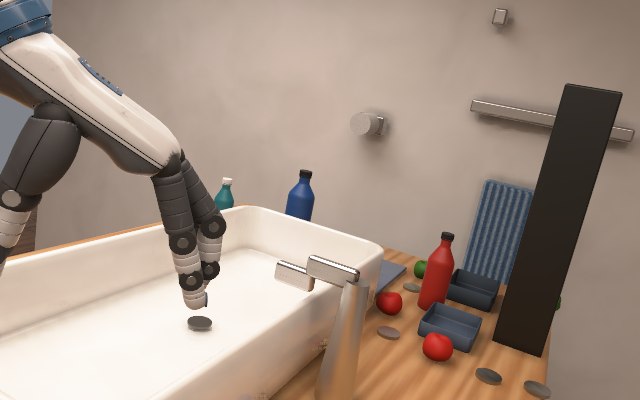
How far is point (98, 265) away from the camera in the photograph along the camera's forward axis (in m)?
1.074

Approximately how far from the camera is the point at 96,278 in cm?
107.9

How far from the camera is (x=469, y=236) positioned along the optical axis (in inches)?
86.57

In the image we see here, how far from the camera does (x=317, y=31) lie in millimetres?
2373

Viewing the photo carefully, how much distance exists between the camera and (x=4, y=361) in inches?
33.60

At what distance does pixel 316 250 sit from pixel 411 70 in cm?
106.8

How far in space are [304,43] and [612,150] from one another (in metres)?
1.340

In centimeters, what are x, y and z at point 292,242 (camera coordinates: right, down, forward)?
(-7.9, 12.2, 152.4)

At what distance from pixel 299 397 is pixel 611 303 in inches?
61.00

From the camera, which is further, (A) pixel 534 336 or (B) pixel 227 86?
(B) pixel 227 86

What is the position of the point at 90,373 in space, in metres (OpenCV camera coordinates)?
(-0.374, 0.283, 0.865)

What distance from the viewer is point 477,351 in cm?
127.0

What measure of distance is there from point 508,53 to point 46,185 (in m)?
1.983

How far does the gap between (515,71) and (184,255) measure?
75.04 inches

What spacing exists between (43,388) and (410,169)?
1.722 meters

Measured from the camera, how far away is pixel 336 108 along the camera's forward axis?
2.380 meters

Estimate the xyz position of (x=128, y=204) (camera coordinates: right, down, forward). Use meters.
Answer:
(-1.077, 0.025, 2.984)

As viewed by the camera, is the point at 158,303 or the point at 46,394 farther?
the point at 158,303

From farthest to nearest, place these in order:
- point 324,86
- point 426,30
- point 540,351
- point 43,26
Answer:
point 324,86
point 426,30
point 540,351
point 43,26

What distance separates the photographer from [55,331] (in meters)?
0.965

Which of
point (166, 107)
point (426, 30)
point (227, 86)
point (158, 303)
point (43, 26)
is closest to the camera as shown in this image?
point (43, 26)

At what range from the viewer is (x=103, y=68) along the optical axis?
2.938 m
